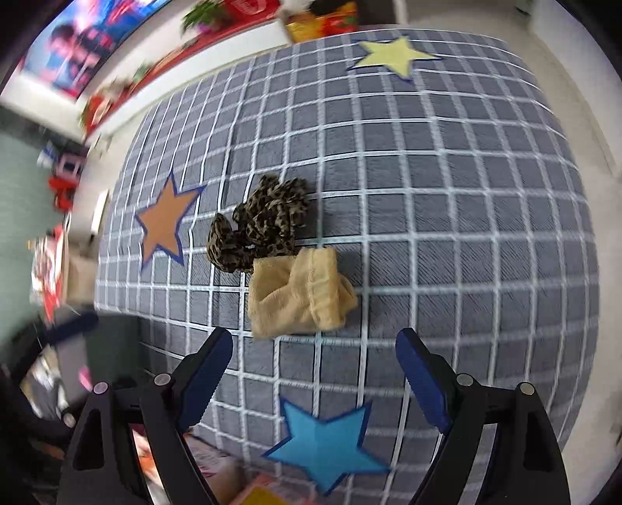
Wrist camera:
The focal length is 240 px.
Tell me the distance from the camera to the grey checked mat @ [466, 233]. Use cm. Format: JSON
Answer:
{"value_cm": 17.5}
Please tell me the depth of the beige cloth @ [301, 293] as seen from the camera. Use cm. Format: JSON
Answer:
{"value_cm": 17.3}
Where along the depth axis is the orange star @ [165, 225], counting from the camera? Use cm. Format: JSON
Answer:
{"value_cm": 29.1}
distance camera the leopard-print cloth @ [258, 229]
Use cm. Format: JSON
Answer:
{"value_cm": 19.6}
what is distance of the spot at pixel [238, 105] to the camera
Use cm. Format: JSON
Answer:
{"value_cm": 28.6}
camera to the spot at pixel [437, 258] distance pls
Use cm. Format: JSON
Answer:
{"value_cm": 18.1}
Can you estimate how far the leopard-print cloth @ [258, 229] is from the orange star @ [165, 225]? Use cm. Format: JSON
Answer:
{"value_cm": 19.1}
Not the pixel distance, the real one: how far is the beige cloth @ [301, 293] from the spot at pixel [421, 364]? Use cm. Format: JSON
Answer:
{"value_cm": 10.7}
